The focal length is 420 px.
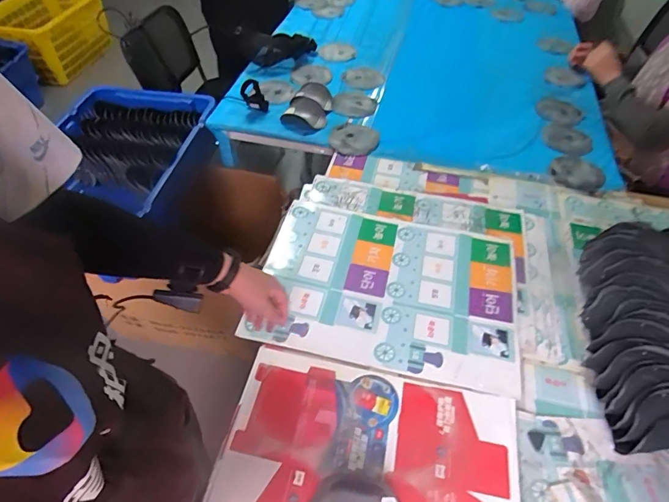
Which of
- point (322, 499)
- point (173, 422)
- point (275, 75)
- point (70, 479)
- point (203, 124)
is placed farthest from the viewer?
point (275, 75)

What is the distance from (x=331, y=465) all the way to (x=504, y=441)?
0.964 feet

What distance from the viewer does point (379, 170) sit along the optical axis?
1194 mm

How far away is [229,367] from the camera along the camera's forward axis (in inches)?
54.19

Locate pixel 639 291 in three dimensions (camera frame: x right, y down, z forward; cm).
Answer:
(59.2, 7.8, 80.7)

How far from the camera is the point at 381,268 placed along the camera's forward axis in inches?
36.75

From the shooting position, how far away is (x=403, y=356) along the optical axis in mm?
792

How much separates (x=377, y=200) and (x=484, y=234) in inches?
10.94

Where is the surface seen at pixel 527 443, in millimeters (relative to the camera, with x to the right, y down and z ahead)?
(329, 328, 709)

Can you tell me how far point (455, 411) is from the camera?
0.726m

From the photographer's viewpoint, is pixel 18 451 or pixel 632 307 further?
pixel 632 307

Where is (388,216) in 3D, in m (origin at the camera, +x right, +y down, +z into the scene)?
(0.134, -0.086, 1.041)

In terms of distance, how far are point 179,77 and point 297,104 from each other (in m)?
1.032

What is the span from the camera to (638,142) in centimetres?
141.3

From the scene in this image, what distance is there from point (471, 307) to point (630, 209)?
0.595m

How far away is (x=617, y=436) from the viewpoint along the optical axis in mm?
683

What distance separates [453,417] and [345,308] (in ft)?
0.937

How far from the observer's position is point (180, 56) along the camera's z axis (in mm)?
2037

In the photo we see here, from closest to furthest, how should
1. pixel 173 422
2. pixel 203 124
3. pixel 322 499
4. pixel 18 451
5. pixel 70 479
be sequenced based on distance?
pixel 18 451, pixel 70 479, pixel 173 422, pixel 322 499, pixel 203 124

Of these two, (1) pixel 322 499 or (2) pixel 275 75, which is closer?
(1) pixel 322 499

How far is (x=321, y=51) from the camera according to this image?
166.1 centimetres

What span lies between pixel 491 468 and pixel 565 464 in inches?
5.09

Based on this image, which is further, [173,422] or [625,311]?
[625,311]
